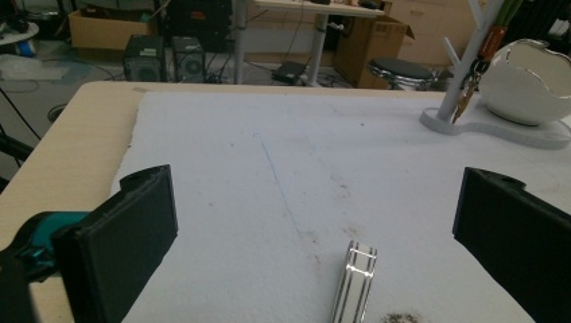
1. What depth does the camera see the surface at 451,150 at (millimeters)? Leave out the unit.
364
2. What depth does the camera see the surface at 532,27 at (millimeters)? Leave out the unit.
3004
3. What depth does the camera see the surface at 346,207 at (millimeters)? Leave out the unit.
248
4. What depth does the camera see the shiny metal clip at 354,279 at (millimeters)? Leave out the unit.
168
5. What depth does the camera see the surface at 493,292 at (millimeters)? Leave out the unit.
198
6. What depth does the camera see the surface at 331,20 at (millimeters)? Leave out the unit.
2491
